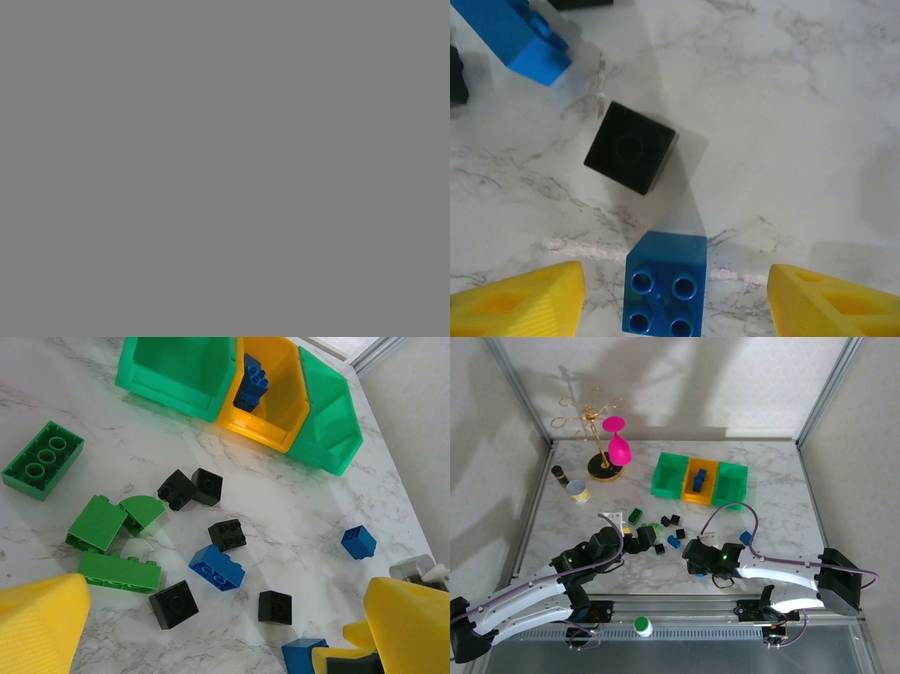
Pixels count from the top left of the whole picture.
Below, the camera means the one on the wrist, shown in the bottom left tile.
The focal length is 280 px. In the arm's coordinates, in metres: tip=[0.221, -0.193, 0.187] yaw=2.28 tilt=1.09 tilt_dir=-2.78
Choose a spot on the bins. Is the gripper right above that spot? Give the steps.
Bins: at (176, 393)
Where the gripper would land: (111, 619)
Error right in the image ≈ 0.015 m
Error up in the image ≈ 0.237 m
Image right, in the arm's axes = (cos(yaw), sin(yaw)) = (cos(2.28), sin(2.28)) = (-0.651, 0.759)
Image up, in the arm's axes = (-sin(yaw), cos(yaw)) = (-0.759, -0.651)
Move = error right × image right + error up × image up = 0.015 × (-0.651, 0.759) + 0.237 × (-0.759, -0.651) = (-0.190, -0.143) m
Goal = tip + move = (0.221, -0.193) + (-0.190, -0.143) = (0.031, -0.336) m
Length of the move = √((-0.190)² + (-0.143)²) = 0.238 m
Lined up (within 0.02 m)? 0.238 ≥ 0.02, so no
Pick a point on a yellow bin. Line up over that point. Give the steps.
Yellow bin: at (285, 404)
Where the gripper would land: (111, 619)
Error right in the image ≈ 0.182 m
Error up in the image ≈ 0.310 m
Image right, in the arm's axes = (cos(yaw), sin(yaw)) = (cos(2.28), sin(2.28)) = (-0.651, 0.759)
Image up, in the arm's axes = (-sin(yaw), cos(yaw)) = (-0.759, -0.651)
Move = error right × image right + error up × image up = 0.182 × (-0.651, 0.759) + 0.310 × (-0.759, -0.651) = (-0.354, -0.064) m
Goal = tip + move = (0.221, -0.193) + (-0.354, -0.064) = (-0.133, -0.257) m
Length of the move = √((-0.354)² + (-0.064)²) = 0.360 m
Lined up to begin with (within 0.02 m)? 0.360 ≥ 0.02, so no
